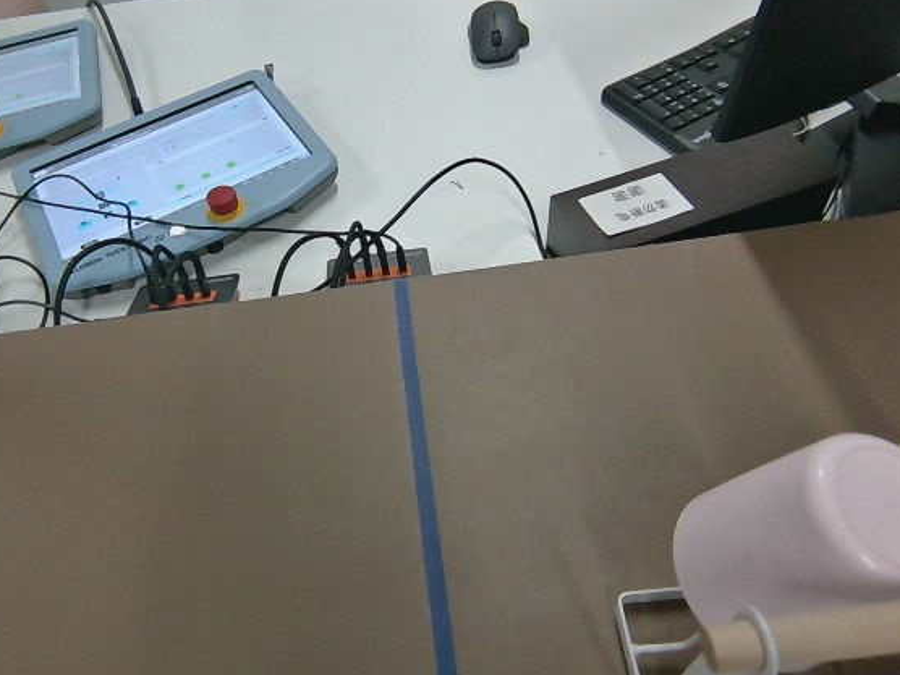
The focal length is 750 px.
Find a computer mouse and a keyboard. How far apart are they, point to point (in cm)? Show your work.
Computer mouse: pixel (497, 33), depth ≈ 88.2 cm
Keyboard: pixel (670, 101), depth ≈ 78.6 cm
Difference in the image plane ≈ 19.8 cm
Depth difference = 88.2 - 78.6 = 9.6 cm
Total distance = sqrt(difference in the image plane^2 + depth difference^2) = sqrt(19.8^2 + 9.6^2) = 22.0 cm
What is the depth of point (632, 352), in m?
0.486
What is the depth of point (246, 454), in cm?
46.4
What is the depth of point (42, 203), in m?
0.752
